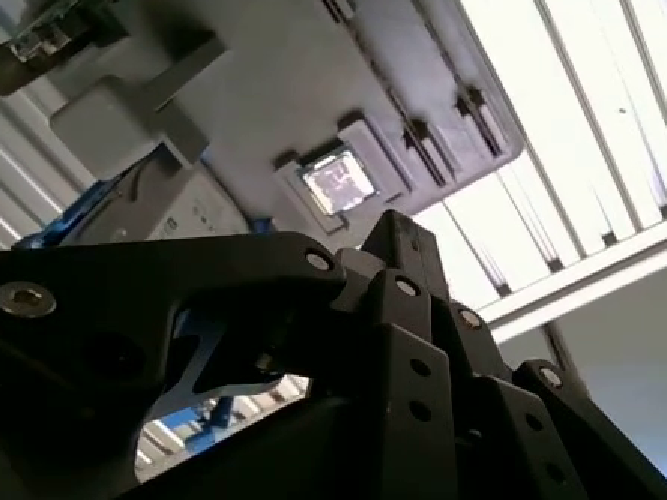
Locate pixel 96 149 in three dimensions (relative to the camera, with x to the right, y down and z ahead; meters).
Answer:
(-0.085, -0.036, 0.222)

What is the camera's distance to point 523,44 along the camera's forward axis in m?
0.33

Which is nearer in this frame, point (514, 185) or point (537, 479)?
point (537, 479)

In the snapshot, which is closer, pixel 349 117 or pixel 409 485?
pixel 409 485

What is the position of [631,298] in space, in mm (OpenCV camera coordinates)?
(591, 95, 1128)

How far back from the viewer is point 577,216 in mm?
378

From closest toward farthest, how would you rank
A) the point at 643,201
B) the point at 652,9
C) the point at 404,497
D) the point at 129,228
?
the point at 404,497
the point at 129,228
the point at 652,9
the point at 643,201

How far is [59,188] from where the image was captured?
1.299ft

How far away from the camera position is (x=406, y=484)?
6.7cm

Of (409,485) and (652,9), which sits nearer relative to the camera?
(409,485)

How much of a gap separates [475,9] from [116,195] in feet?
0.69

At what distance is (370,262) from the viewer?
0.13m

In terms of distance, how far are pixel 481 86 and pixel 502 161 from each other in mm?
48

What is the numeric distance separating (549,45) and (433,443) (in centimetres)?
30.6

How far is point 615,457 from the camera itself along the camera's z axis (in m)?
0.09

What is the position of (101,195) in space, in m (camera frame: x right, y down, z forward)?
(-0.105, -0.025, 0.280)

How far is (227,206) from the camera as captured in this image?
36.8 cm

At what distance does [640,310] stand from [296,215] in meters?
0.99

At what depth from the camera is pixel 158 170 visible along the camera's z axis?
32.3 centimetres

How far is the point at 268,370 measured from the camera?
0.11 m

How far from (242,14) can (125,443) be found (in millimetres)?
293

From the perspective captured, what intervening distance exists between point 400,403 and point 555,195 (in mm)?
325

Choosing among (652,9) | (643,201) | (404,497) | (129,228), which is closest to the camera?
(404,497)
